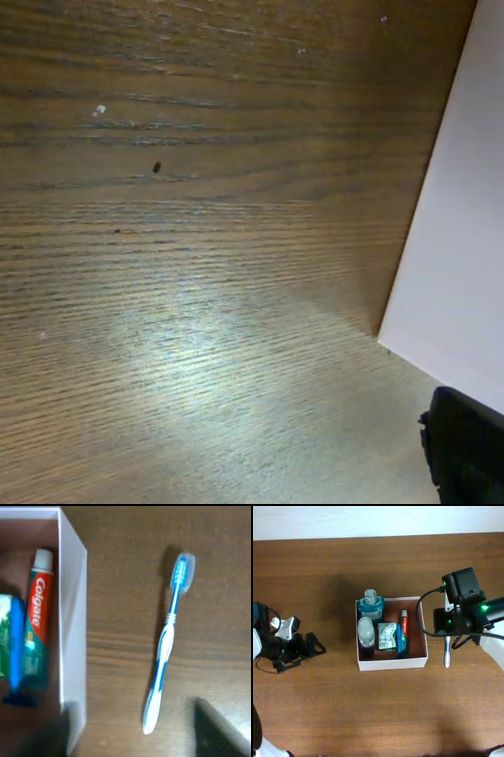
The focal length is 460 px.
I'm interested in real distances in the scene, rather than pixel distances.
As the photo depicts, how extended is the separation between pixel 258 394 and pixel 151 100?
0.12 m

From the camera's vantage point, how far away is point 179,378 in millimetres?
154

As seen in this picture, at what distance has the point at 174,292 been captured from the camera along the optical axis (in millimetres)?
139

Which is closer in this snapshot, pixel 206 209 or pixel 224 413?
pixel 206 209

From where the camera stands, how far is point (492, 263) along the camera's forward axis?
0.578ft

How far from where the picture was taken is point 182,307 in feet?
0.47

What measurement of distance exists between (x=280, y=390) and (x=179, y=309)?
72mm

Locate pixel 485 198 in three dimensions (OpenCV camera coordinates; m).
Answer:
(0.086, -0.020, 0.176)

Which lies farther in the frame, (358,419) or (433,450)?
(358,419)

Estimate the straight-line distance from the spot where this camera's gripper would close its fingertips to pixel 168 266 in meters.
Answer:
0.05

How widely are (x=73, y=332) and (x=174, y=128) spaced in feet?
0.21

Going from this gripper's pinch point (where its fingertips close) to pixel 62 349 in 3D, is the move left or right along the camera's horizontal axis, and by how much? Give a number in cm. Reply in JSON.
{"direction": "left", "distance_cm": 4.3}

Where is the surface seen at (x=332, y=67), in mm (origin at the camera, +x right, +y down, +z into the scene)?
(25, -58, 145)

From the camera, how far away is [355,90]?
155 millimetres

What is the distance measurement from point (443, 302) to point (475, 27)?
0.10m

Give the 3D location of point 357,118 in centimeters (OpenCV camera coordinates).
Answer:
(3.6, -4.6, 16.0)

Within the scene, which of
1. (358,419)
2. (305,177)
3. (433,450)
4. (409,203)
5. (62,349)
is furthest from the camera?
(358,419)

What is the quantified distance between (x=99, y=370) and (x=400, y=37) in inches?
5.76

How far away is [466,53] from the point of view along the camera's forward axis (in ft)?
0.59

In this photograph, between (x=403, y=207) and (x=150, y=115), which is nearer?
(x=150, y=115)

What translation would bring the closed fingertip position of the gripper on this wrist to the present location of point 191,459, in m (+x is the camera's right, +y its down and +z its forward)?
(-0.014, 0.047, 0.079)

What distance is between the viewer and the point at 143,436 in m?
0.15

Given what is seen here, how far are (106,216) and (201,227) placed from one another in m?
0.03

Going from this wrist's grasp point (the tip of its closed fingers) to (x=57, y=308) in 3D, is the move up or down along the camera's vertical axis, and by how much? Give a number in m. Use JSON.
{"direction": "up", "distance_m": 0.019}

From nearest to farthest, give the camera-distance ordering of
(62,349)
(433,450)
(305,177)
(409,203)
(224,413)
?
(433,450) < (62,349) < (305,177) < (224,413) < (409,203)

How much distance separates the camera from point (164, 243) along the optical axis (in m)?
0.13

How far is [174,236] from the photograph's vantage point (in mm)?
132
